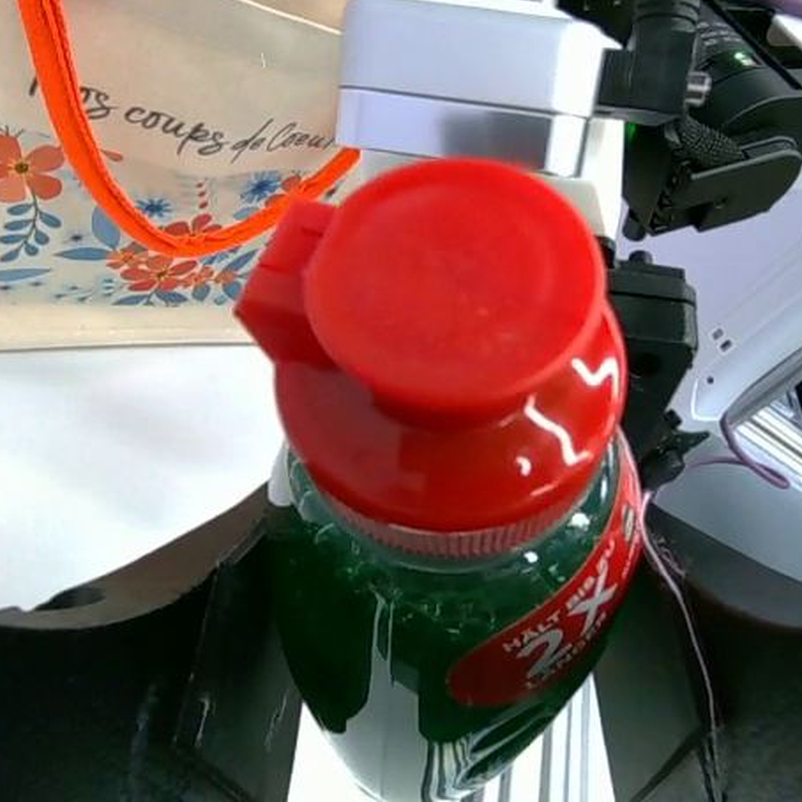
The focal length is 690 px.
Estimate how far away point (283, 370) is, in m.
0.066
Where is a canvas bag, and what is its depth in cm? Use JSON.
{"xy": [45, 237], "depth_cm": 36.3}
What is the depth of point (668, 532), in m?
0.099
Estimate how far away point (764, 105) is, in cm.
23.1
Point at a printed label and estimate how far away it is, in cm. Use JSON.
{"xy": [523, 659], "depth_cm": 8.2}
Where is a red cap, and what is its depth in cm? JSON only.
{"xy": [430, 315], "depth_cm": 5.6}
